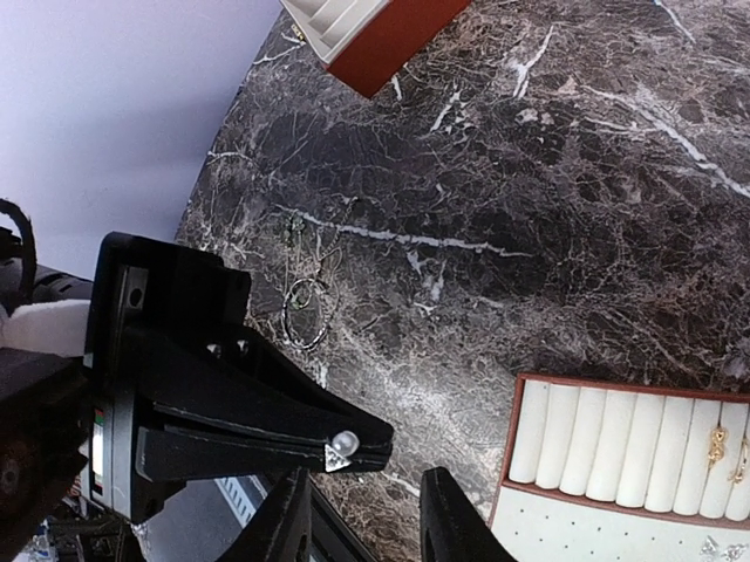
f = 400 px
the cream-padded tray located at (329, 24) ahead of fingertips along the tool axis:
40 centimetres
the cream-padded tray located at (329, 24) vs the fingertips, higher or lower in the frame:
higher
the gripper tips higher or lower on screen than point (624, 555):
higher
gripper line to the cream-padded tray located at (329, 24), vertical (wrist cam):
18 centimetres up
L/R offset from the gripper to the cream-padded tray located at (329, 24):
4 centimetres left
